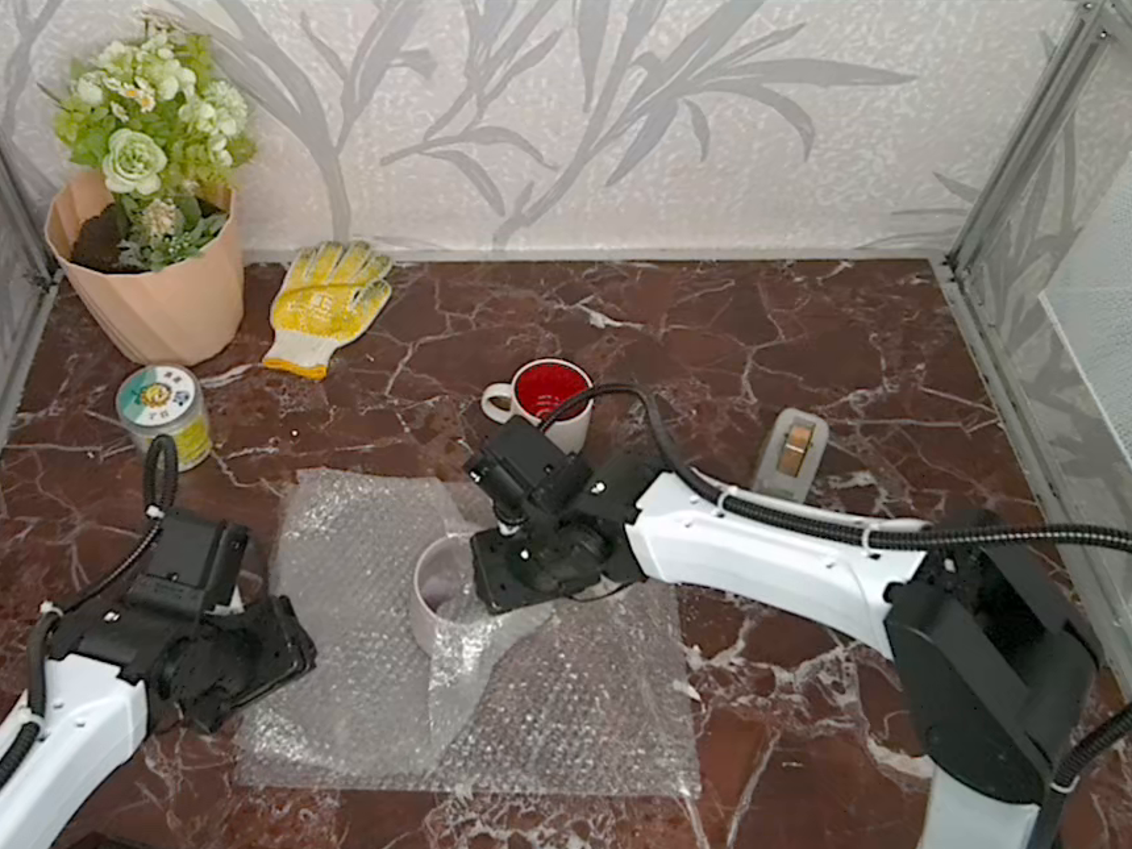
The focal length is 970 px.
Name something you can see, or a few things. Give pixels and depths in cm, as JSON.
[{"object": "grey tape dispenser", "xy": [798, 438], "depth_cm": 99.4}, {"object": "yellow white work glove", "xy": [331, 294], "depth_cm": 117.7}, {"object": "beige flower pot", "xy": [188, 307], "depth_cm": 100.2}, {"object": "green white artificial flowers", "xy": [167, 144], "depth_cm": 96.3}]
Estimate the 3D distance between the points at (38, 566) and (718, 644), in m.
0.668
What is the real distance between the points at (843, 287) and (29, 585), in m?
0.983
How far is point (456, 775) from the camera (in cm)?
83.6
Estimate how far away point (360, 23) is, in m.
1.022
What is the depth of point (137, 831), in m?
0.814
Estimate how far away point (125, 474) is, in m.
1.034
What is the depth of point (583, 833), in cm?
81.1
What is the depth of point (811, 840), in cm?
80.7
